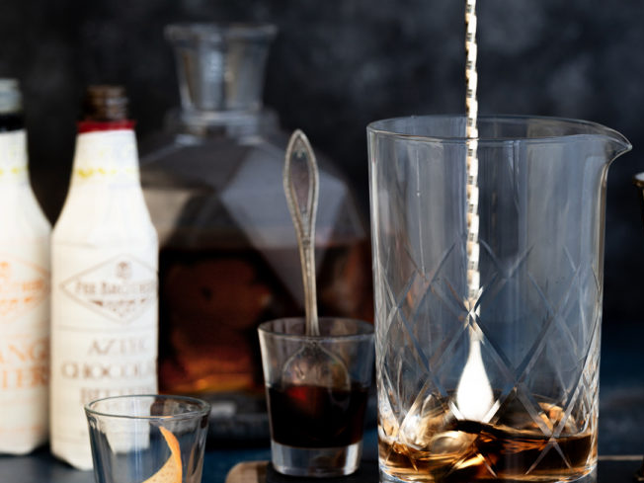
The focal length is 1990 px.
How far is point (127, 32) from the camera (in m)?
1.106
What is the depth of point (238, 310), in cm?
86.7
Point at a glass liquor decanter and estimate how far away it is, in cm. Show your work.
Position in the image: (237, 228)
Edges: (224, 27), (250, 440)
Size in the image = sqrt((250 - 224)**2 + (440 - 27)**2) = 414 px
Actual size ~ 18.3 cm
Depth = focal length * actual size / size in the image = 1990 * 18.3 / 414 = 88.0 cm
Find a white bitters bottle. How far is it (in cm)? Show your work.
Position in the image: (102, 279)
Edges: (89, 467), (115, 86)
Size in the image = sqrt((115 - 89)**2 + (467 - 86)**2) = 382 px
Actual size ~ 15.9 cm
Depth = focal length * actual size / size in the image = 1990 * 15.9 / 382 = 82.8 cm
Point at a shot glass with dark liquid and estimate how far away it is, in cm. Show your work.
Position in the image: (317, 393)
Edges: (316, 475), (321, 320)
Size in the image = sqrt((321 - 316)**2 + (475 - 320)**2) = 155 px
Actual size ~ 6.1 cm
Depth = focal length * actual size / size in the image = 1990 * 6.1 / 155 = 78.3 cm
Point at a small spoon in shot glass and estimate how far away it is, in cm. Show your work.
Position in the image: (305, 227)
Edges: (296, 130), (318, 385)
Size in the image = sqrt((318 - 296)**2 + (385 - 130)**2) = 256 px
Actual size ~ 10.4 cm
Depth = focal length * actual size / size in the image = 1990 * 10.4 / 256 = 80.8 cm
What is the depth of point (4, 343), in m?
0.850
